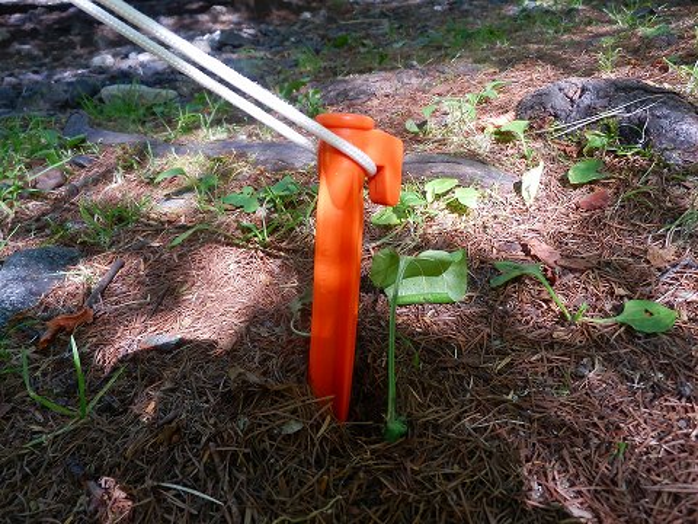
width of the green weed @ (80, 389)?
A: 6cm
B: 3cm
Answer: A
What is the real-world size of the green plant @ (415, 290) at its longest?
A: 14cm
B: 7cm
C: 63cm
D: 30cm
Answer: A
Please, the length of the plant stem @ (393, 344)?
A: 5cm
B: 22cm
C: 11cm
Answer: C
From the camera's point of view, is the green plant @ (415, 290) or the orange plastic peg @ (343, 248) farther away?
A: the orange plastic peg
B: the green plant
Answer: B
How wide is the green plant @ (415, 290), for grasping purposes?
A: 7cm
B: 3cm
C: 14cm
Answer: A
